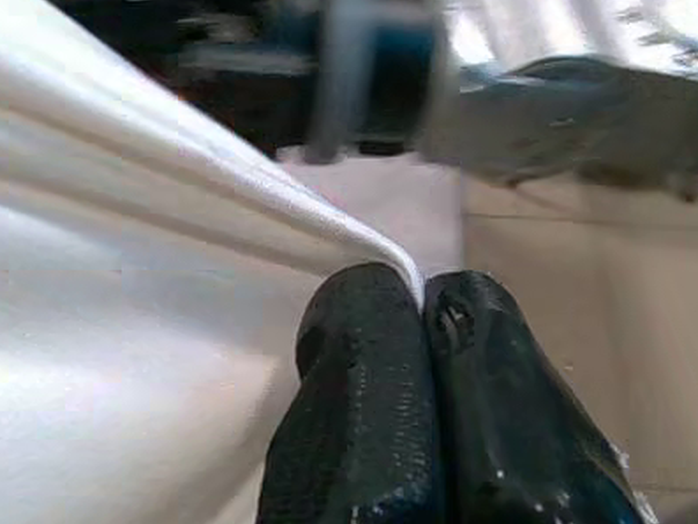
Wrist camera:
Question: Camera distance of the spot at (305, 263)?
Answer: Roughly 9.8 cm.

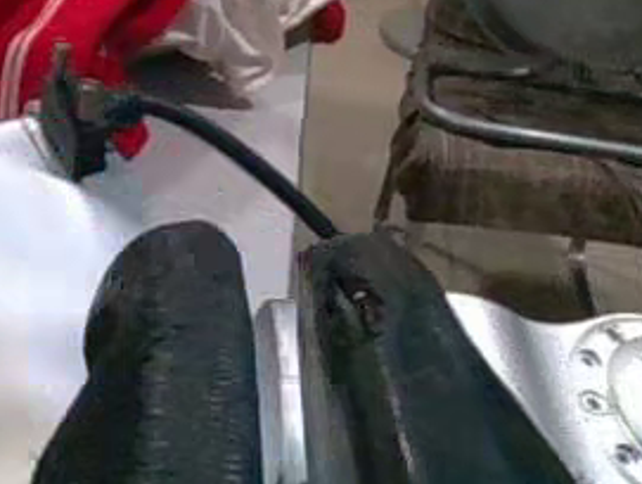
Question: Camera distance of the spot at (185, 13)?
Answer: Roughly 60.8 cm.

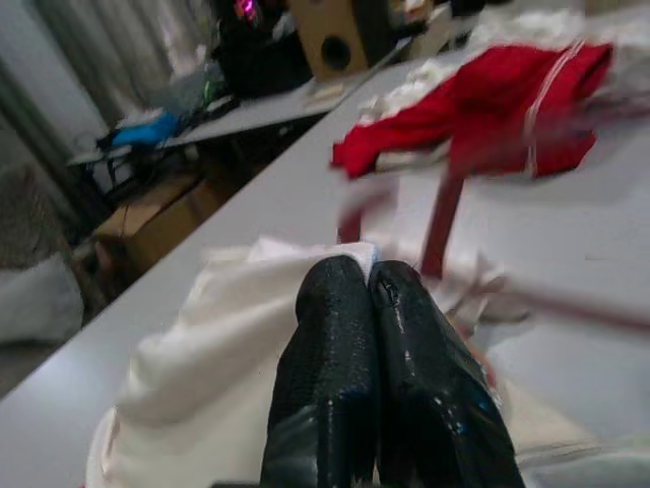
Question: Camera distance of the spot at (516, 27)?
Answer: Roughly 73.7 cm.

